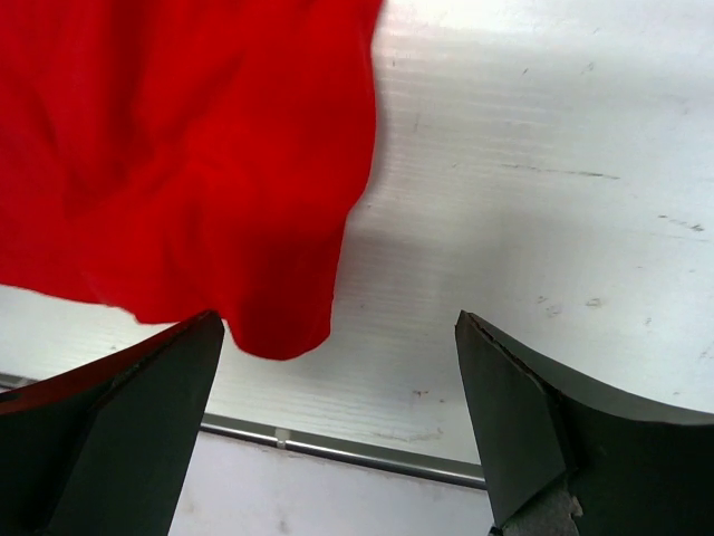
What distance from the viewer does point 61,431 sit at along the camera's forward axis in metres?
0.070

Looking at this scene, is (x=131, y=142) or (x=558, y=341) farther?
(x=558, y=341)

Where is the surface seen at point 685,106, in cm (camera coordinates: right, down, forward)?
(9.9, -5.1, 13.1)

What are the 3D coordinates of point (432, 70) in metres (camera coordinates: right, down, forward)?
(0.024, -0.064, 0.138)

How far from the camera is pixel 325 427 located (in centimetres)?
23.1

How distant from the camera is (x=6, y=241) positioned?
0.200 m

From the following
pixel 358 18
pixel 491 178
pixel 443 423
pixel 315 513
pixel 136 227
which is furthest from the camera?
pixel 315 513

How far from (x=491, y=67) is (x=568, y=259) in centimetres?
7.4

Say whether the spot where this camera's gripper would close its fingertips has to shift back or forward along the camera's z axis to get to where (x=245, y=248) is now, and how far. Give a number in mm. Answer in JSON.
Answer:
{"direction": "forward", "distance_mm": 22}

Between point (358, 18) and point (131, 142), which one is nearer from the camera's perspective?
point (358, 18)

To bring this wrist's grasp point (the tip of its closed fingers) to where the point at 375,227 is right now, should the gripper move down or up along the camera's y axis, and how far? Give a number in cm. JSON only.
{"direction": "up", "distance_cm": 3.5}

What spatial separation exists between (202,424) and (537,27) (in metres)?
0.241

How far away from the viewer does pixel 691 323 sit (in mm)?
166

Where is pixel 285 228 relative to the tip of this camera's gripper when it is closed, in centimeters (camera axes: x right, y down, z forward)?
(-2.1, -3.4, 1.6)

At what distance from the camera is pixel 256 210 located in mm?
164

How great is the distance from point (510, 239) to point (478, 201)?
0.064 ft

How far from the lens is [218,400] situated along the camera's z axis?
0.234 meters

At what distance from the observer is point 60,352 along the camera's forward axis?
23.6 cm

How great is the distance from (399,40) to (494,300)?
4.00 inches

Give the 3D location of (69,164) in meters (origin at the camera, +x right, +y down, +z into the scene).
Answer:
(-0.111, -0.042, 0.166)

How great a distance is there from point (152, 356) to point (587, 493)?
9.1 centimetres

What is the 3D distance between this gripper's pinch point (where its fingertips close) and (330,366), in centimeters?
6.5

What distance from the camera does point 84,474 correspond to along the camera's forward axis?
0.075 metres

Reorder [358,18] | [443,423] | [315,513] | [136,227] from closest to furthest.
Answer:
[358,18] < [136,227] < [443,423] < [315,513]

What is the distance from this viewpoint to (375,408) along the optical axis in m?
0.217

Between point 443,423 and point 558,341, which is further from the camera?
point 443,423
